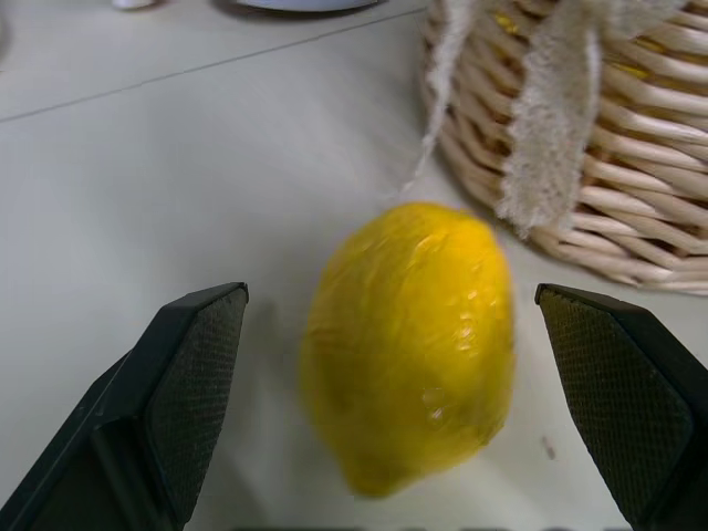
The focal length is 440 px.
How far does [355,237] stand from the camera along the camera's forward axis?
0.109 metres

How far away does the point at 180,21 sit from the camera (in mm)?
239

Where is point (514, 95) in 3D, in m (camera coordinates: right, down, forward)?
(0.046, -0.050, 0.125)

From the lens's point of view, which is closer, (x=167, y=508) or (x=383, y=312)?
(x=167, y=508)

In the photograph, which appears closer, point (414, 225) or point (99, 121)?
point (414, 225)

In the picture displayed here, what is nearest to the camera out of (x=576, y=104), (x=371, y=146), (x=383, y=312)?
(x=383, y=312)

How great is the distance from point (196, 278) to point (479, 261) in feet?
0.294

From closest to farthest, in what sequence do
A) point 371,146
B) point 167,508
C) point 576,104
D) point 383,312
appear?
point 167,508 → point 383,312 → point 576,104 → point 371,146

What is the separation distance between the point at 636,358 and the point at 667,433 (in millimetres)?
11

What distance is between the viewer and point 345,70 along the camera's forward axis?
0.716 feet

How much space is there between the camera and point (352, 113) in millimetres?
199

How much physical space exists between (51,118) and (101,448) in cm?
18.8

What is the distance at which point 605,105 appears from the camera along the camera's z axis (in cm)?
10.8

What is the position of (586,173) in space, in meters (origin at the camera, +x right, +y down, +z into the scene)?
(0.065, -0.027, 0.120)

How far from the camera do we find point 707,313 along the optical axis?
0.479 ft

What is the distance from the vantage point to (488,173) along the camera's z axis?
146mm

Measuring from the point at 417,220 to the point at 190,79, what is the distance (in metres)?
0.165

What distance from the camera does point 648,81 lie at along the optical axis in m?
0.099

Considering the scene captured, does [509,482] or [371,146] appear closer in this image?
[509,482]

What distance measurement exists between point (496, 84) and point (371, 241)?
0.227 feet

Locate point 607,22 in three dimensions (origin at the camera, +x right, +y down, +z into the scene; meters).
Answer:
(0.054, -0.053, 0.092)

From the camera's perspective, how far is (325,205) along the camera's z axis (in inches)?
6.50

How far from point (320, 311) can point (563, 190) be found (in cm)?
7.7
